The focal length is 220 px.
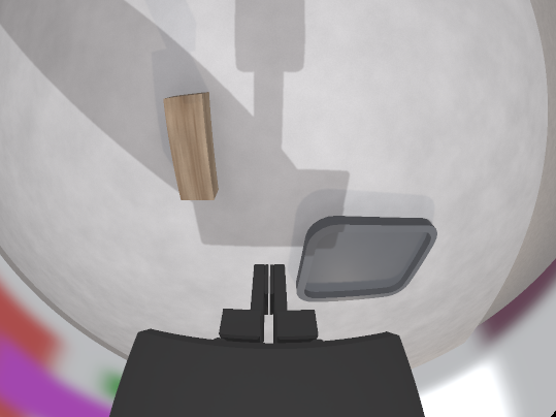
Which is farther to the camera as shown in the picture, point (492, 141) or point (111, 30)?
point (492, 141)

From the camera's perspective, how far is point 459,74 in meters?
0.10

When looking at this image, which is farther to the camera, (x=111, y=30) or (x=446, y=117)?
(x=446, y=117)

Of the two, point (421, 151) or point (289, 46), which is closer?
point (289, 46)

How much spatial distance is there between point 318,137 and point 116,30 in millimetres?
164

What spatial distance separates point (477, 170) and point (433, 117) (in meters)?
0.09

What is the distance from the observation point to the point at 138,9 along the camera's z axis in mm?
80

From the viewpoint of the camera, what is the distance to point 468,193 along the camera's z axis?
0.17m

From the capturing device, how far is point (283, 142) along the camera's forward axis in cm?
14.0

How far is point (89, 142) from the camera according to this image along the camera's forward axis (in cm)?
12.9

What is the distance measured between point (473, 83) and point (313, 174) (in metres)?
0.16

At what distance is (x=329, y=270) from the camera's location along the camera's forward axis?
207mm

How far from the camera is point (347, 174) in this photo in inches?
6.05

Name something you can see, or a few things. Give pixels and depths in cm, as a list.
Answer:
- block (192,146): 12.4 cm
- tray (361,257): 19.9 cm

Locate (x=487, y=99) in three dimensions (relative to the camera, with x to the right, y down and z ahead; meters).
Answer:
(0.183, -0.091, 0.112)

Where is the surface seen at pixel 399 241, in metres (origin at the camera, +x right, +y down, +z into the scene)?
(0.117, 0.032, 0.189)

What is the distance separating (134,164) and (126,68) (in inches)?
2.91

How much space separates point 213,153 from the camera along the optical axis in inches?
5.47
